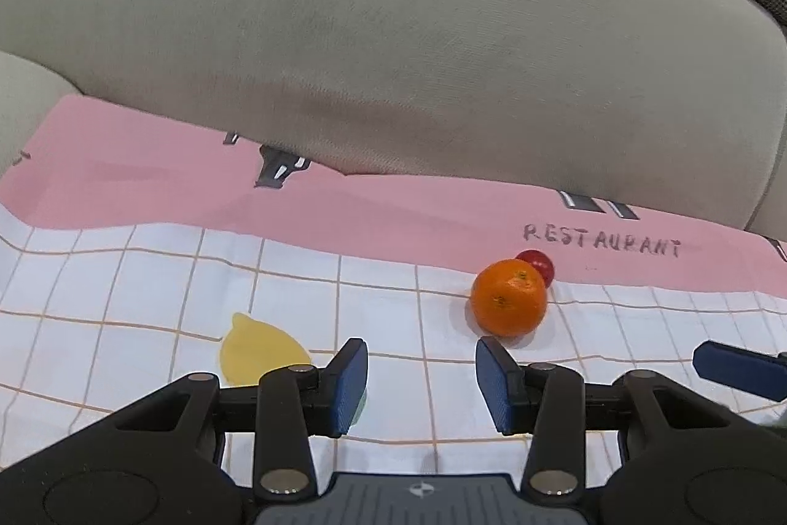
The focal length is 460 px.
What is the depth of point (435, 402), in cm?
22.5
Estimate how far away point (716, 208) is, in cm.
44.9
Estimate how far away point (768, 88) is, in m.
0.40
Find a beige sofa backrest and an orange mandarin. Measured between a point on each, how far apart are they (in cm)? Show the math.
Beige sofa backrest: at (388, 12), depth ≈ 32.9 cm
Orange mandarin: at (508, 297), depth ≈ 25.4 cm
Offset across the image ≈ 22.2 cm
Depth offset = 32.9 - 25.4 = 7.5 cm
Distance = sqrt(offset across the image^2 + depth offset^2) = sqrt(22.2^2 + 7.5^2) = 23.4 cm
